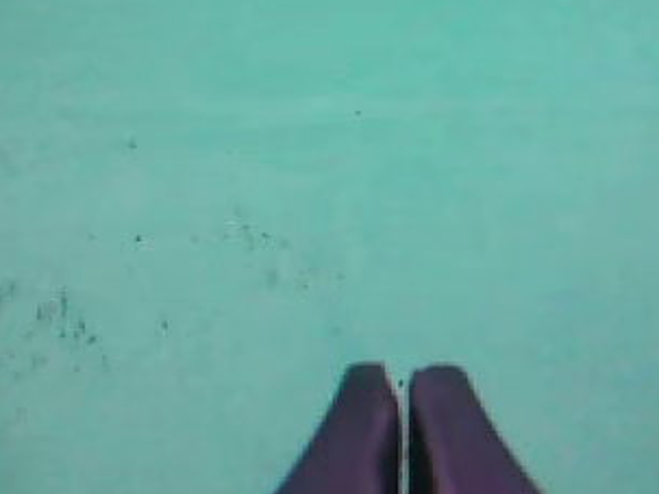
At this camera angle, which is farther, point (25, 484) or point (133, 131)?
point (133, 131)

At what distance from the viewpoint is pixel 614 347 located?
28.4 centimetres

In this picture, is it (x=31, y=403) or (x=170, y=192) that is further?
(x=170, y=192)

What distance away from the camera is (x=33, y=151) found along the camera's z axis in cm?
39.9

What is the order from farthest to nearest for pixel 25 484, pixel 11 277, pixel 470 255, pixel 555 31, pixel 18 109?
pixel 18 109 > pixel 555 31 > pixel 11 277 > pixel 470 255 > pixel 25 484

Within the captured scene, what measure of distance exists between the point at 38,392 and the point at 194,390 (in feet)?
0.150

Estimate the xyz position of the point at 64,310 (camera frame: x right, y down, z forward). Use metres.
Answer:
(-0.080, 0.018, 0.335)

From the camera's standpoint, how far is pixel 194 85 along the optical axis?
411 millimetres

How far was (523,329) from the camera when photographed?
0.966ft

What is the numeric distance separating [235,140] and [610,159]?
0.431 ft

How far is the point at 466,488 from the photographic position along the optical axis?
0.090 metres

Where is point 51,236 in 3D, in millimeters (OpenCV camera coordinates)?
(-91, -4, 361)

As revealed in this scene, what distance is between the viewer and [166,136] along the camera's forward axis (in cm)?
39.1

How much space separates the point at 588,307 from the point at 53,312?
0.524 ft

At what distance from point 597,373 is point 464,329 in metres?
0.039

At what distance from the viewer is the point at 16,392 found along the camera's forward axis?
31.4cm

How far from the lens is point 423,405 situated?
0.104m

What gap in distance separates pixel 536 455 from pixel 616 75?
0.158m

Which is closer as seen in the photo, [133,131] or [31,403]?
[31,403]

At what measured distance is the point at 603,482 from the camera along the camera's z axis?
257mm

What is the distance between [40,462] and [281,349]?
6.8 cm

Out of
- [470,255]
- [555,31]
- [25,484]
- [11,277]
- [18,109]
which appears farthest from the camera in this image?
[18,109]

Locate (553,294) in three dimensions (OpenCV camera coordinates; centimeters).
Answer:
(6.3, 1.4, 30.1)
